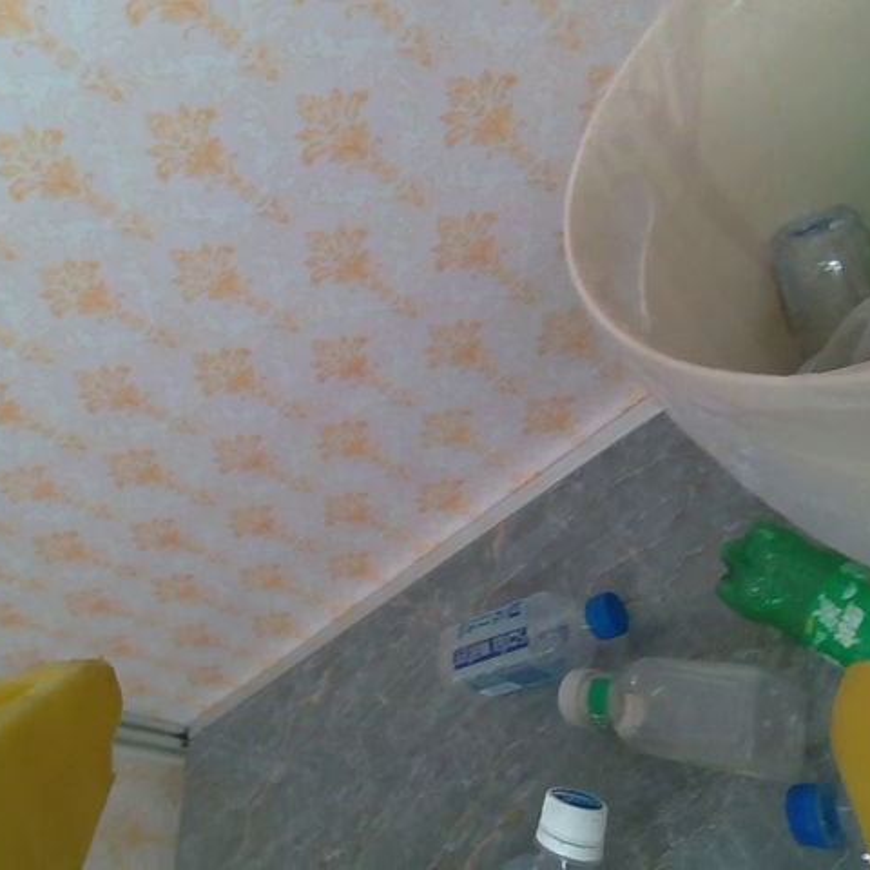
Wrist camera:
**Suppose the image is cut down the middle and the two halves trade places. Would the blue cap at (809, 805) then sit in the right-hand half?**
No.

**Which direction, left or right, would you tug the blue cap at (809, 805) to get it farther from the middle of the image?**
Right.

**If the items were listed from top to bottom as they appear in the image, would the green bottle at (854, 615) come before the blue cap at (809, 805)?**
Yes.

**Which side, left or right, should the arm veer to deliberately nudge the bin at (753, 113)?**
Right.

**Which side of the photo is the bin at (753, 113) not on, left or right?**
Left.

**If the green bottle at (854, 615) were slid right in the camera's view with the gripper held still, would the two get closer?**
No.

